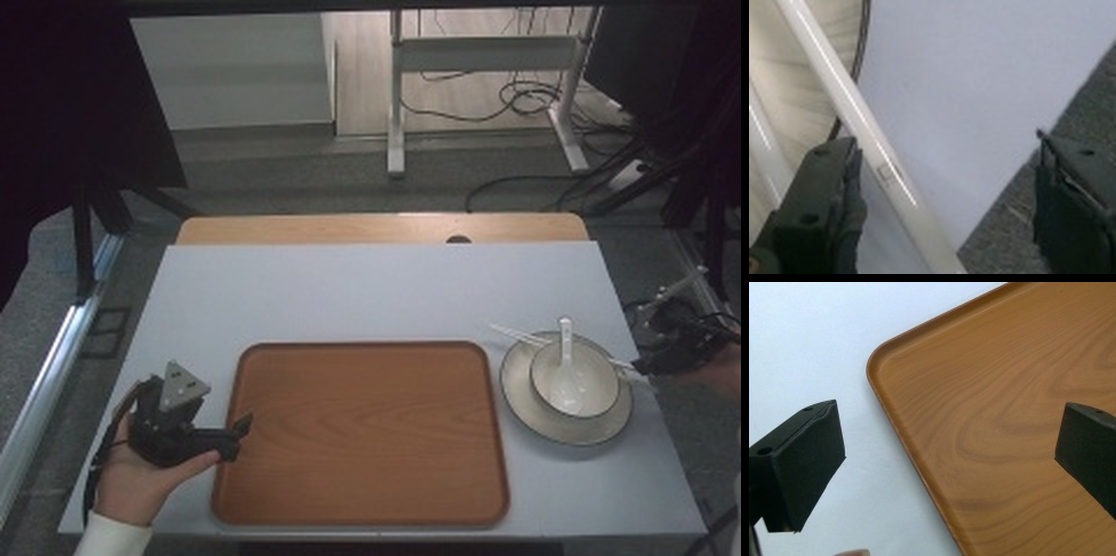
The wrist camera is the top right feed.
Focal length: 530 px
Of the two, the point at (887, 51) and the chopsticks at (817, 54), which is closest to the camera? Format: JSON
Answer:
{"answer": "chopsticks at (817, 54)"}
At what distance from the camera does the point at (749, 44) appear, in mm? Format: JSON
Answer:
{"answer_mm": 144}
Depth to the point at (1044, 174), please. Report lengths in mm. Format: JSON
Answer:
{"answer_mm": 102}
